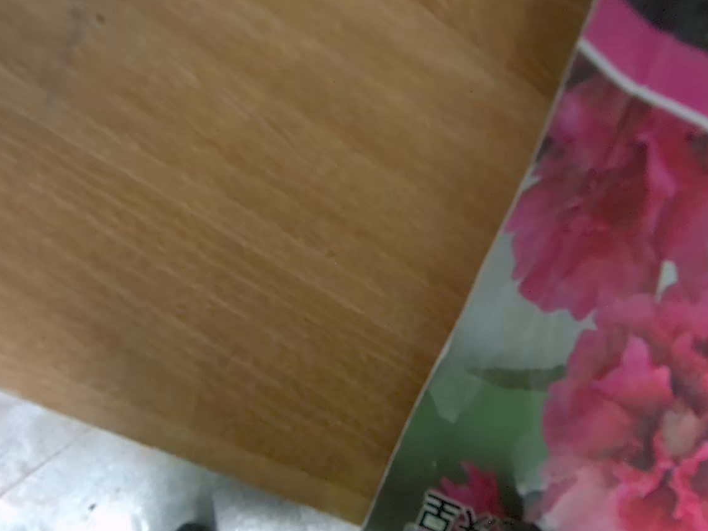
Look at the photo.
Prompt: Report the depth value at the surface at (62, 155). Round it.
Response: About 3 inches from the camera.

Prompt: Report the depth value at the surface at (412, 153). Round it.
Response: About 3 inches from the camera.

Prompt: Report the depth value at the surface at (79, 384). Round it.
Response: About 3 inches from the camera.

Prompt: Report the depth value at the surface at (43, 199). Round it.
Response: About 3 inches from the camera.

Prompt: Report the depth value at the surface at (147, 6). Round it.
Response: About 3 inches from the camera.

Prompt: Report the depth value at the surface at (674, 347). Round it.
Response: About 4 inches from the camera.

